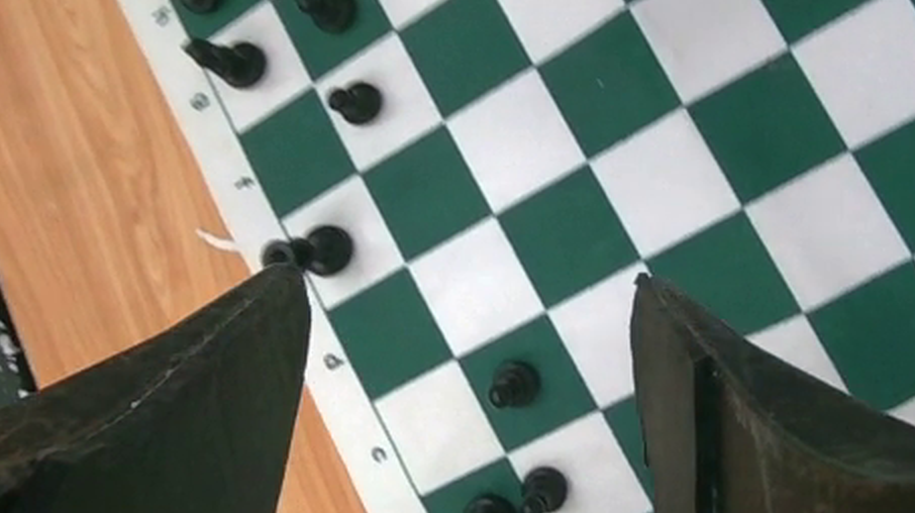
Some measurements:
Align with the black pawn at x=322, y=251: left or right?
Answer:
left
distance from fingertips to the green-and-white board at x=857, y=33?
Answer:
approximately 176 millimetres
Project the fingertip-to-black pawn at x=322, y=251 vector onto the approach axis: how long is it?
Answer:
approximately 94 millimetres
